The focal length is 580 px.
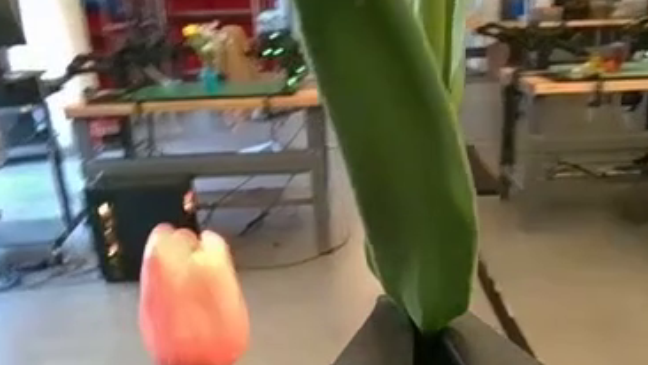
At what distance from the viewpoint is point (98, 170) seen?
3278mm

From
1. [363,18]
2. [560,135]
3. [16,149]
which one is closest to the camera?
[363,18]

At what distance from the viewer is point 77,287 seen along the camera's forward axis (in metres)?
3.174

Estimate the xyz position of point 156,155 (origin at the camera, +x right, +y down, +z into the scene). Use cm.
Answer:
(-95.8, -15.3, 346.8)

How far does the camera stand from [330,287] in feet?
9.524

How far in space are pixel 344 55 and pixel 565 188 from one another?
3.895 meters

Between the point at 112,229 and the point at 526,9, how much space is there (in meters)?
3.431

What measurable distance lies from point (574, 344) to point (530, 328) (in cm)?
19.9

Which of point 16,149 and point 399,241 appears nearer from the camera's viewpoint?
point 399,241

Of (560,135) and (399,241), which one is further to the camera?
(560,135)

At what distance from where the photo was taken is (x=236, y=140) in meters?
3.803

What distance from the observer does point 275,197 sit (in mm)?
3860

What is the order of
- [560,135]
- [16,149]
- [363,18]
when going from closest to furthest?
[363,18]
[560,135]
[16,149]

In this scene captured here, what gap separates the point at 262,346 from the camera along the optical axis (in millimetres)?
2460

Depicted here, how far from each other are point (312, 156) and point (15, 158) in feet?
9.938

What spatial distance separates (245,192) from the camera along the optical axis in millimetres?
3916

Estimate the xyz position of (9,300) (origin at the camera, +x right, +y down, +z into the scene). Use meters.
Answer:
(-1.617, 0.615, 3.096)

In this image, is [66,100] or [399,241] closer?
[399,241]

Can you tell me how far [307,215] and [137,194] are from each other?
3.841ft

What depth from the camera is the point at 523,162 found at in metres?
3.411

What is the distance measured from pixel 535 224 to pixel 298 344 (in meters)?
1.773

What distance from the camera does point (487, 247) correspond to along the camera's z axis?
3.170 meters

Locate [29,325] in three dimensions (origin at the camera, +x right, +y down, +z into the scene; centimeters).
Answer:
(-139.5, 68.2, 283.0)
